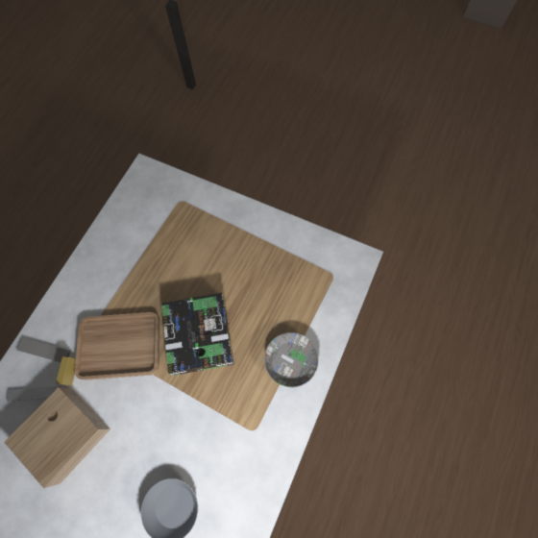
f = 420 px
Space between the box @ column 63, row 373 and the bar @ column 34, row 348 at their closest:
0.9 cm
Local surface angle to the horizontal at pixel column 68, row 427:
0°
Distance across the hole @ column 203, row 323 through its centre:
5.1 cm
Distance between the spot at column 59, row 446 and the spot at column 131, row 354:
21.0 cm
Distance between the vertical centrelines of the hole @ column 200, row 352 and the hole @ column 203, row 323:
6.0 cm
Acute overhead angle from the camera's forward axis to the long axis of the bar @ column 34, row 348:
73°
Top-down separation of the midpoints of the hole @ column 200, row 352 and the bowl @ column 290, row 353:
18.3 cm
